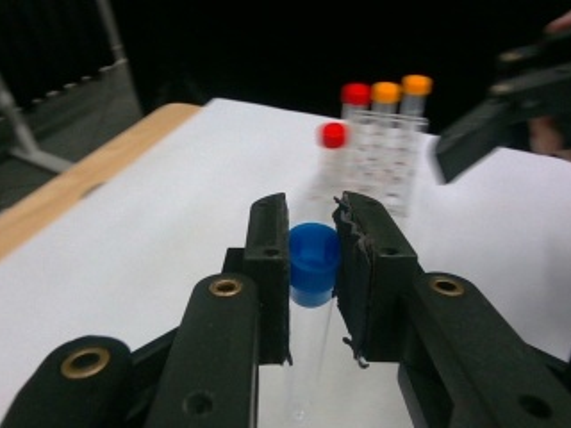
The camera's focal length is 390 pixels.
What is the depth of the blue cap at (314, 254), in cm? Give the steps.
Actual size: about 2.1 cm
Opposite edges: (314, 223), (314, 305)
Size in pixels = 305 - 223 = 82 px
Distance from the camera = focal length * actual size / size in pixels = 390 * 2.1 / 82 = 10.0 cm
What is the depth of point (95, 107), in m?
2.063
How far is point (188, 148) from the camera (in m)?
0.514
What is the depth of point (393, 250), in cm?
7.7
